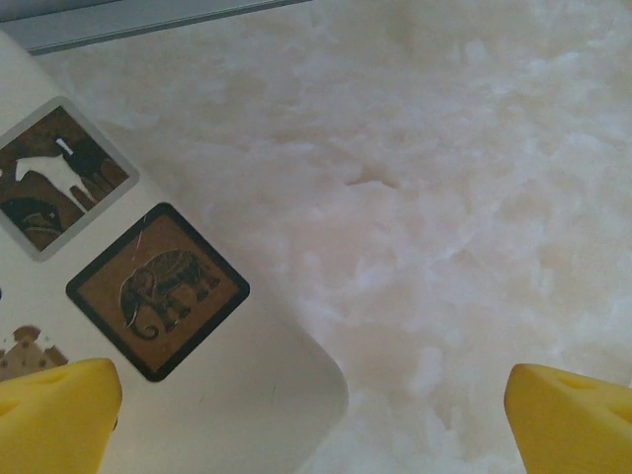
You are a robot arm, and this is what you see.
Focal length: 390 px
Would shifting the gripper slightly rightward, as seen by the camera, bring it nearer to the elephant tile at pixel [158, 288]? no
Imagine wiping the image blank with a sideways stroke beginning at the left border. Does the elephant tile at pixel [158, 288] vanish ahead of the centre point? yes
